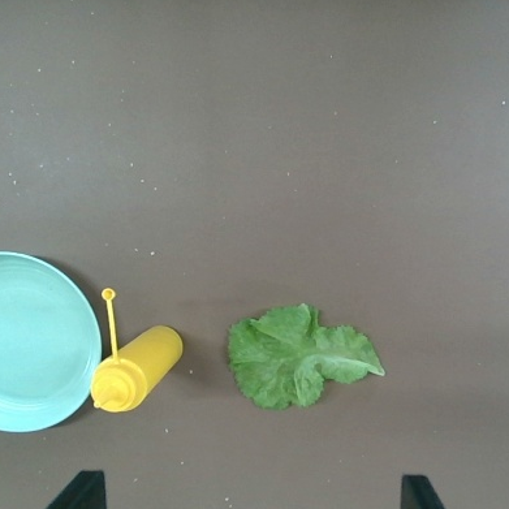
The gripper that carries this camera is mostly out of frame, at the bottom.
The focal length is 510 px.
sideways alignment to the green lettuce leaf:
0.6 cm right
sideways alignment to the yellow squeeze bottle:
12.1 cm left
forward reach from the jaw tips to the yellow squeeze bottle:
24.6 cm
